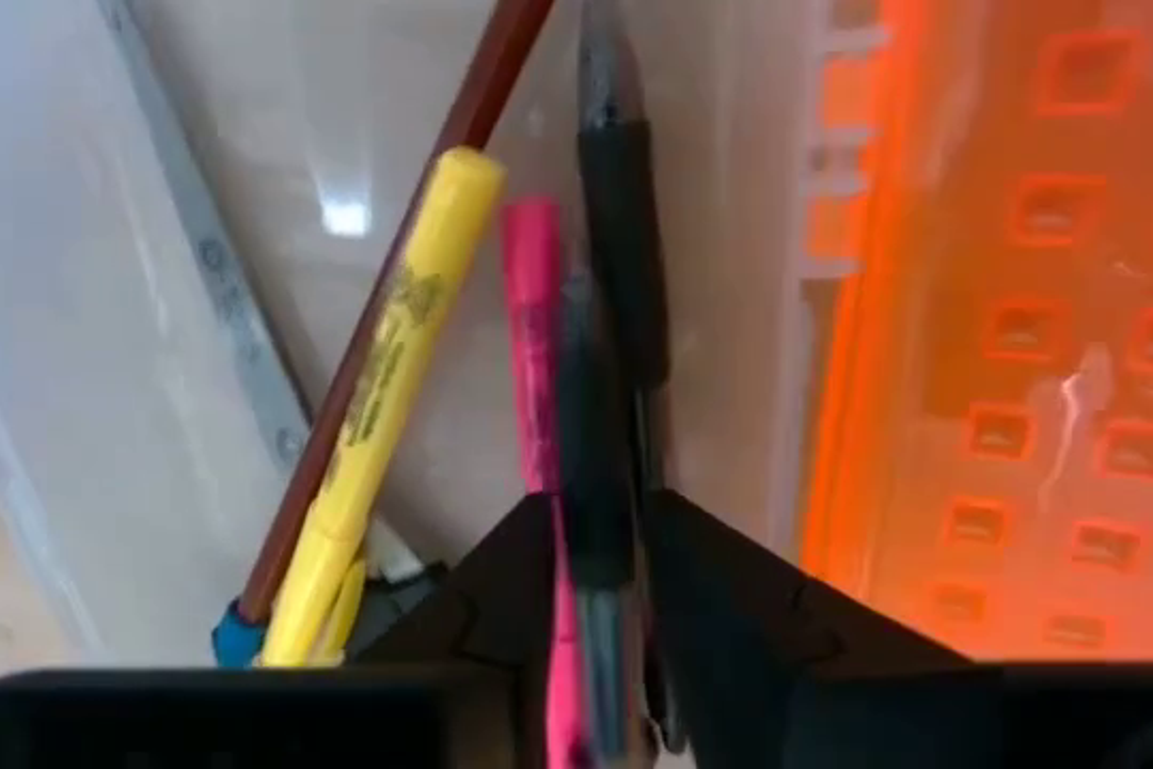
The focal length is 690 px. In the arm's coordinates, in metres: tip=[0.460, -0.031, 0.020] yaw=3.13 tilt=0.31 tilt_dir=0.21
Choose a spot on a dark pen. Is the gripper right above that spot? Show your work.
Dark pen: pixel (594, 436)
Going straight down, the gripper lands at: (594, 512)
Error right in the picture ≈ 0.002 m
Error up in the picture ≈ 0.017 m
Picture right, in the arm's axes = (cos(yaw), sin(yaw)) = (cos(3.13), sin(3.13)) = (-1.000, 0.012)
Picture up, in the arm's axes = (-sin(yaw), cos(yaw)) = (-0.012, -1.000)
Move = error right × picture right + error up × picture up = 0.002 × (-1.000, 0.012) + 0.017 × (-0.012, -1.000) = (-0.002, -0.017) m
Goal = tip + move = (0.460, -0.031) + (-0.002, -0.017) = (0.458, -0.048) m
Distance to move = √((-0.002)² + (-0.017)²) = 0.017 m
Lined up (within 0.02 m)? 0.017 < 0.02, so yes
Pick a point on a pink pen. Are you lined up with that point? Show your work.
Pink pen: pixel (530, 321)
Going straight down, the gripper lands at: (594, 512)
Error right in the picture ≈ -0.010 m
Error up in the picture ≈ 0.031 m
Picture right, in the arm's axes = (cos(yaw), sin(yaw)) = (cos(3.13), sin(3.13)) = (-1.000, 0.012)
Picture up, in the arm's axes = (-sin(yaw), cos(yaw)) = (-0.012, -1.000)
Move = error right × picture right + error up × picture up = -0.010 × (-1.000, 0.012) + 0.031 × (-0.012, -1.000) = (0.010, -0.031) m
Goal = tip + move = (0.460, -0.031) + (0.010, -0.031) = (0.470, -0.062) m
Distance to move = √(0.010² + (-0.031)²) = 0.033 m
Lined up (within 0.02 m)? 0.033 ≥ 0.02, so no
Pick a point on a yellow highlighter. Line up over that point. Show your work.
Yellow highlighter: pixel (383, 396)
Going straight down, the gripper lands at: (594, 512)
Error right in the picture ≈ -0.031 m
Error up in the picture ≈ 0.020 m
Picture right, in the arm's axes = (cos(yaw), sin(yaw)) = (cos(3.13), sin(3.13)) = (-1.000, 0.012)
Picture up, in the arm's axes = (-sin(yaw), cos(yaw)) = (-0.012, -1.000)
Move = error right × picture right + error up × picture up = -0.031 × (-1.000, 0.012) + 0.020 × (-0.012, -1.000) = (0.031, -0.020) m
Goal = tip + move = (0.460, -0.031) + (0.031, -0.020) = (0.491, -0.051) m
Distance to move = √(0.031² + (-0.020)²) = 0.037 m
Lined up to begin with (within 0.02 m)? 0.037 ≥ 0.02, so no
